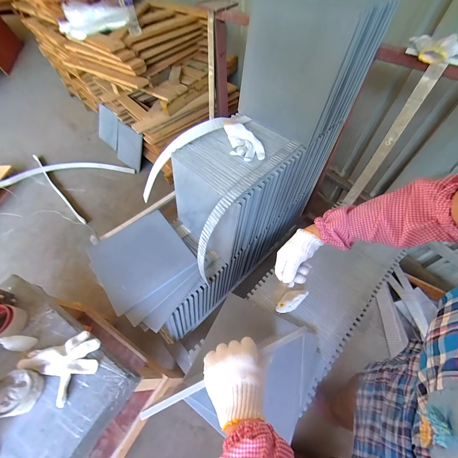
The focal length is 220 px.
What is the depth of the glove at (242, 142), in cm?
68.7
